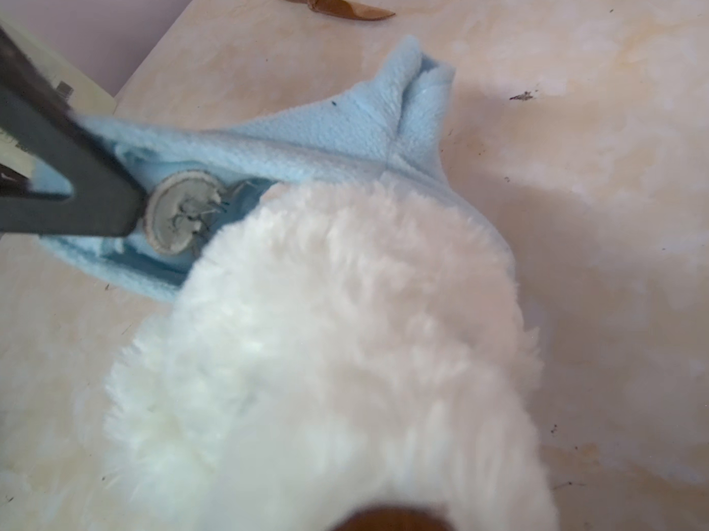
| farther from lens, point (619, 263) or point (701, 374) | point (619, 263) |
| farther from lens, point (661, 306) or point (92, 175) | point (661, 306) |
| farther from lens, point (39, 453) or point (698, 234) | point (39, 453) |
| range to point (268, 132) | 126 mm |
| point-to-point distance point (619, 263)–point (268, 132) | 162 mm |
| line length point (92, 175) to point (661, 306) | 210 mm |
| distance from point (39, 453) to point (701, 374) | 407 mm |
